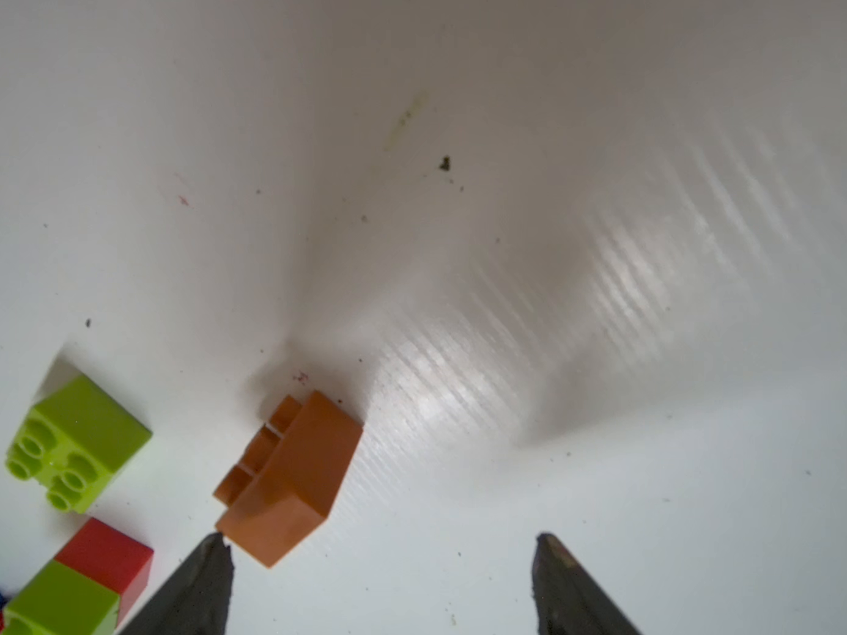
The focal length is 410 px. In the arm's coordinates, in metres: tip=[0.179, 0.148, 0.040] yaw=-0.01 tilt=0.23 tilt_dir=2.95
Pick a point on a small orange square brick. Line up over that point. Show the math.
Small orange square brick: at (293, 478)
Spot straight below the gripper: (406, 456)
Error right in the picture ≈ -0.024 m
Error up in the picture ≈ 0.012 m (measured in the arm's xy plane; from this camera angle, the point appears below the landing spot)
Picture right, in the arm's axes = (cos(yaw), sin(yaw)) = (cos(-0.01), sin(-0.01)) = (1.000, -0.010)
Picture up, in the arm's axes = (-sin(yaw), cos(yaw)) = (0.010, 1.000)
Move = error right × picture right + error up × picture up = -0.024 × (1.000, -0.010) + 0.012 × (0.010, 1.000) = (-0.024, 0.012) m
Target = tip + move = (0.179, 0.148) + (-0.024, 0.012) = (0.155, 0.160) m
Length of the move = √((-0.024)² + 0.012²) = 0.027 m
Lined up already (within 0.02 m)? 0.027 ≥ 0.02, so no
